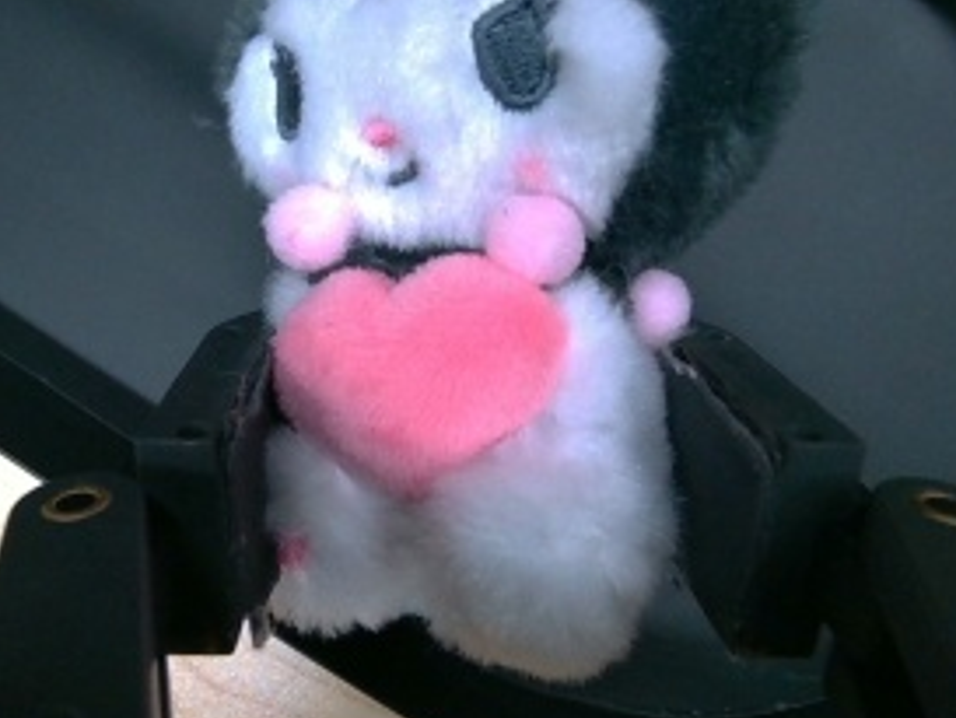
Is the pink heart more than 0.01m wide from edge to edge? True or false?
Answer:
true
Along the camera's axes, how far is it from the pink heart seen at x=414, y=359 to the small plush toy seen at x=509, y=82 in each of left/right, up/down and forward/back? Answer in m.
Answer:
right by 0.009 / up by 0.026 / back by 0.003
